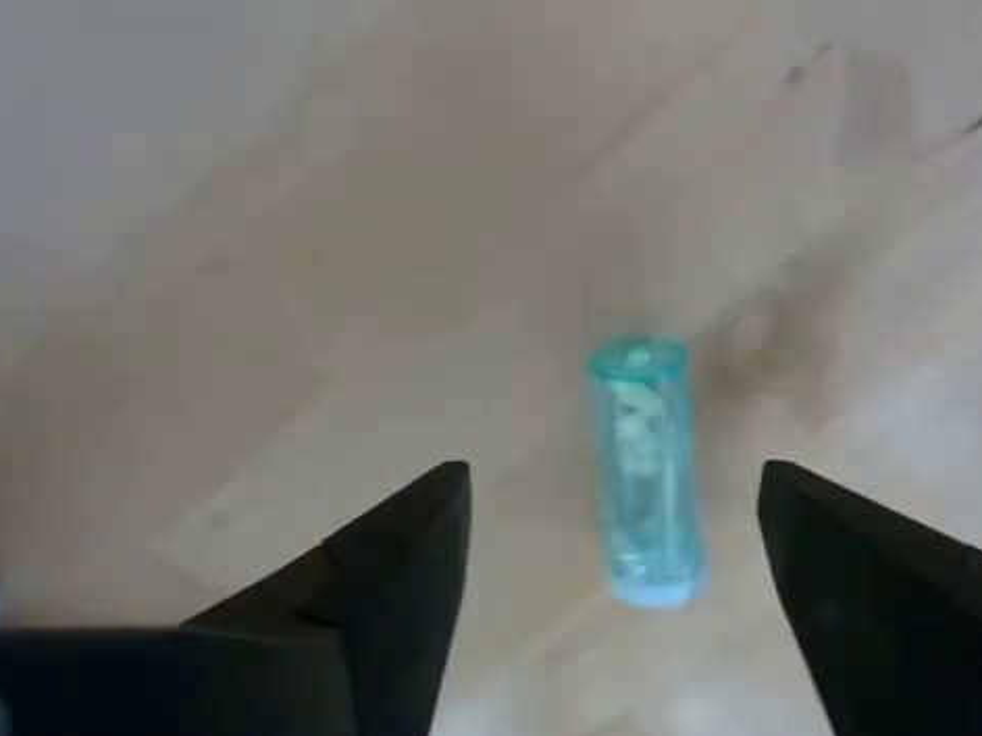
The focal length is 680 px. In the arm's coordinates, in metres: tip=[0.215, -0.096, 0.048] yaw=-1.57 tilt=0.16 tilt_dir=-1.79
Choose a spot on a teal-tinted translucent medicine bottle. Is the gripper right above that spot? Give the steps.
Teal-tinted translucent medicine bottle: pixel (639, 364)
Spot straight below the gripper: (554, 367)
Error right in the picture ~ 0.019 m
Error up in the picture ~ 0.002 m
Picture right, in the arm's axes = (cos(yaw), sin(yaw)) = (cos(-1.57), sin(-1.57)) = (0.001, -1.000)
Picture up, in the arm's axes = (-sin(yaw), cos(yaw)) = (1.000, 0.001)
Move = error right * picture right + error up * picture up = 0.019 * (0.001, -1.000) + 0.002 * (1.000, 0.001) = (0.002, -0.019) m
Target = tip + move = (0.215, -0.096) + (0.002, -0.019) = (0.217, -0.115) m
Length of the move = sqrt(0.002**2 + (-0.019)**2) = 0.019 m
Lined up (within 0.02 m)? 0.019 < 0.02, so yes
